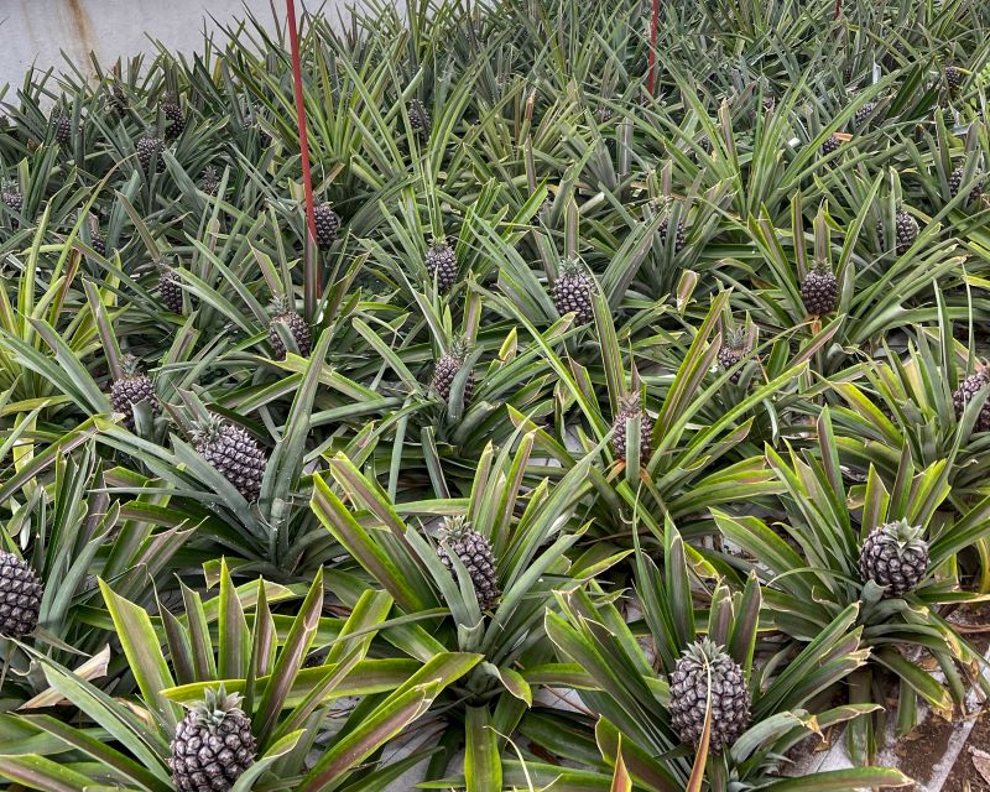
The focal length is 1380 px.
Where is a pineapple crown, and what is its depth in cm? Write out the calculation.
Location: (215, 707)
Endpoints: (193, 715), (240, 698)
Size in pixels = √((240 − 193)² + (715 − 698)²) = 50 px
Actual size ≈ 6.6 cm
Depth = focal length × actual size / size in pixels = 1380 × 6.6 / 50 = 182.2 cm
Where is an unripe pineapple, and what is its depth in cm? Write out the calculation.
Location: (698, 691)
Endpoints: (701, 641), (717, 751)
Size in pixels = √((717 − 701)² + (751 − 641)²) = 111 px
Actual size ≈ 15.5 cm
Depth = focal length × actual size / size in pixels = 1380 × 15.5 / 111 = 192.7 cm
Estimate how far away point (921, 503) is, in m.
2.284
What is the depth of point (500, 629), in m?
2.110
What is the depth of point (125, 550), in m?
2.311
